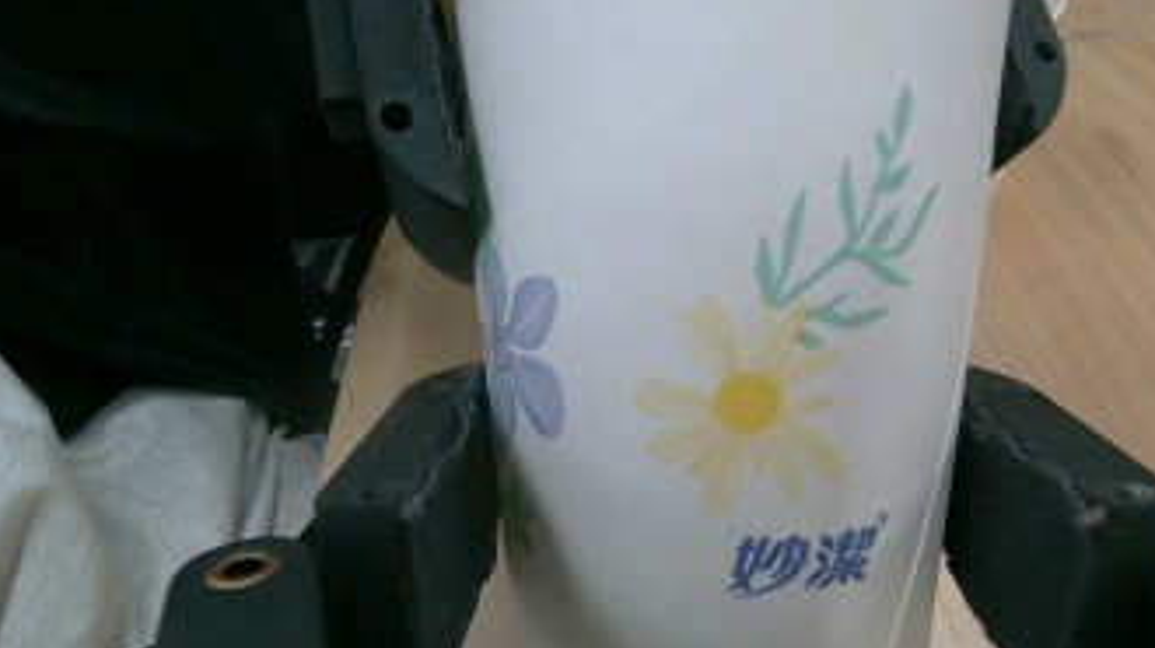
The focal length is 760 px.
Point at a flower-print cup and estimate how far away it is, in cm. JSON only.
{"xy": [736, 106], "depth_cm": 6.5}
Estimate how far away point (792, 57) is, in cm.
6.4
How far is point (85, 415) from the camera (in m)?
0.294
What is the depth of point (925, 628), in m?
0.090
